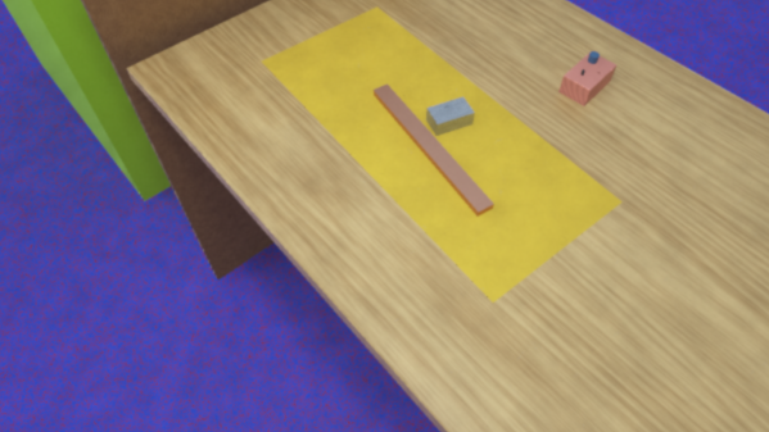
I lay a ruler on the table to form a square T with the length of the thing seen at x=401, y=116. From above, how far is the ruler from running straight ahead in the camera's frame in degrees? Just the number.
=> 59
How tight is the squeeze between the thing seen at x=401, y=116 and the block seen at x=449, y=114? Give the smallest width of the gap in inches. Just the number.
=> 0.4
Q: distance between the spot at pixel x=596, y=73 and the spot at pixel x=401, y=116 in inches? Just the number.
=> 13.2
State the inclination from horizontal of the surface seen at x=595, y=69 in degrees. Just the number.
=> 1
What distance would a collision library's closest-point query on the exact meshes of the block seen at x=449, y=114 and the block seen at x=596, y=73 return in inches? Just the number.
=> 6.7
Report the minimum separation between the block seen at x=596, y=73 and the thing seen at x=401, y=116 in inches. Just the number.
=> 9.7
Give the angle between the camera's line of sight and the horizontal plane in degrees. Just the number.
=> 56
